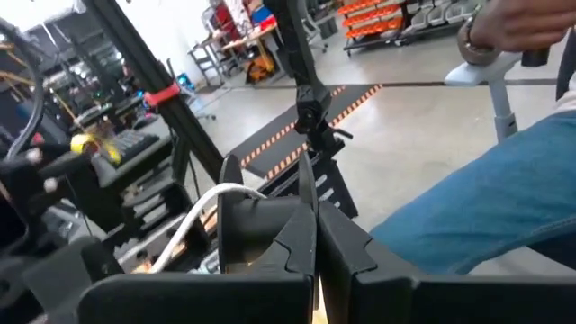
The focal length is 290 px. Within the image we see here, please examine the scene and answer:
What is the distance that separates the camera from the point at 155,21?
194.16 inches

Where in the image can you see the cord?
(198,209)

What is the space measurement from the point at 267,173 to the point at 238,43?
3.313 metres

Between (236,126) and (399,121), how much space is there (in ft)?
6.876

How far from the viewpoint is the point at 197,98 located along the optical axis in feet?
18.116

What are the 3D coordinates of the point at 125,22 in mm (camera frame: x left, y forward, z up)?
(249, 436, 215)

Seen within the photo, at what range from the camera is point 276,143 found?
266.2 centimetres

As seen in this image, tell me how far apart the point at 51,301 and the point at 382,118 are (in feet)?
7.621

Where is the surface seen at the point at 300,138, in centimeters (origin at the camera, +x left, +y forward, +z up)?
(-8.4, 253.4, 23.1)

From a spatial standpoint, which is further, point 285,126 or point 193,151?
point 285,126

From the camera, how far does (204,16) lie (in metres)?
5.375

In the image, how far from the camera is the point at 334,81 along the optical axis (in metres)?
3.442

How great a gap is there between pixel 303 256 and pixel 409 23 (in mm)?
3738

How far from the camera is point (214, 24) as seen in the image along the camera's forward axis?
5.445 meters

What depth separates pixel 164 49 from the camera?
514.7cm

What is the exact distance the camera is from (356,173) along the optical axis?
184.6cm

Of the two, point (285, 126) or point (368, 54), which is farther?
point (368, 54)
